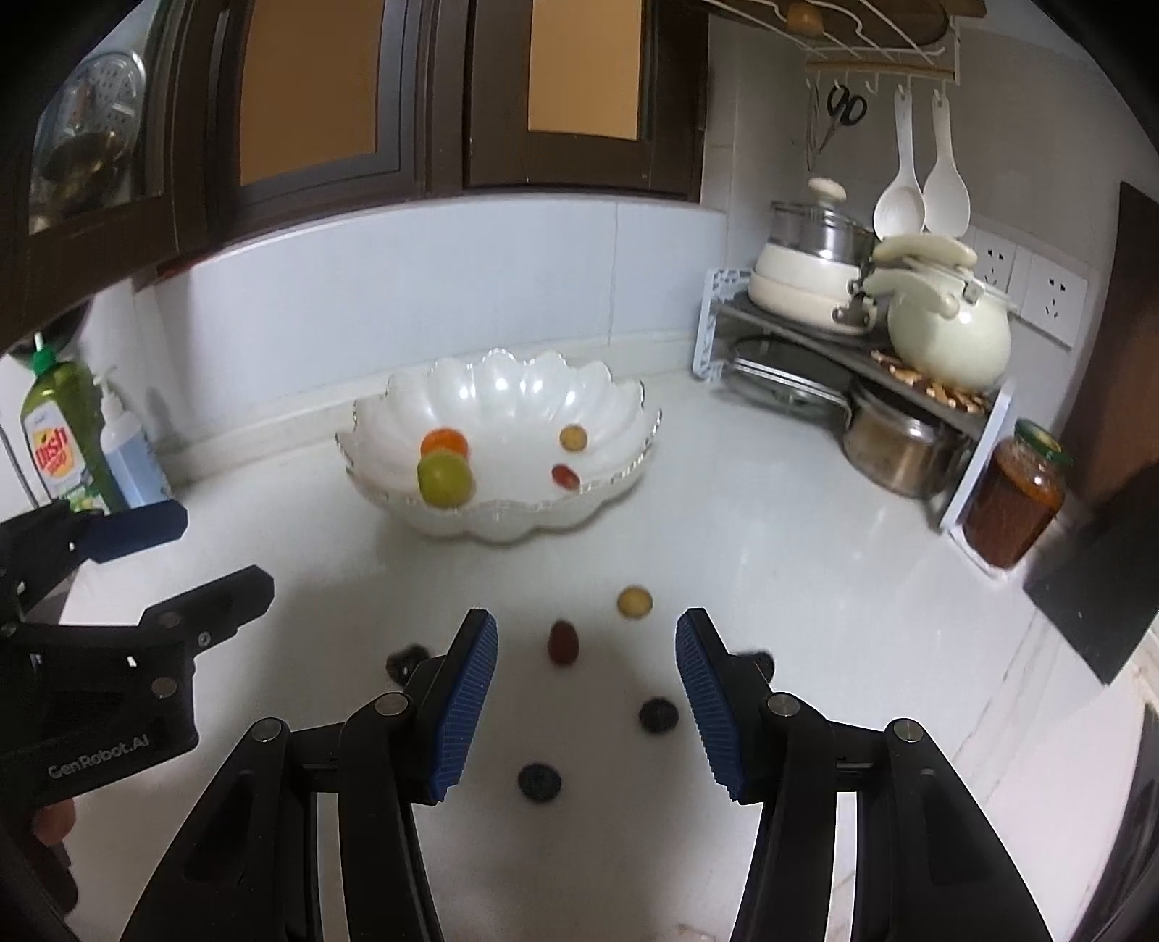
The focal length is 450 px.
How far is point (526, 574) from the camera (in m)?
0.324
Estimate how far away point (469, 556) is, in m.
0.335
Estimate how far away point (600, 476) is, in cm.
39.5
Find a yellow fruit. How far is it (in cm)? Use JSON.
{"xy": [634, 602], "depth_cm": 28.7}
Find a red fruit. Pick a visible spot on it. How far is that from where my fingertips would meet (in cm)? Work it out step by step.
Where the fingertips would meet: pixel (589, 621), depth ≈ 12.9 cm
Red fruit: pixel (563, 642), depth ≈ 26.4 cm
Forward = object depth - fingertip depth = 26.4 - 12.9 = 13.5 cm
Right of the fingertips ≈ -1.5 cm
Down from the fingertips ≈ 5.2 cm
Total distance = √(forward² + right² + down²) = √(13.5² + (-1.5)² + 5.2²) = 14.5 cm
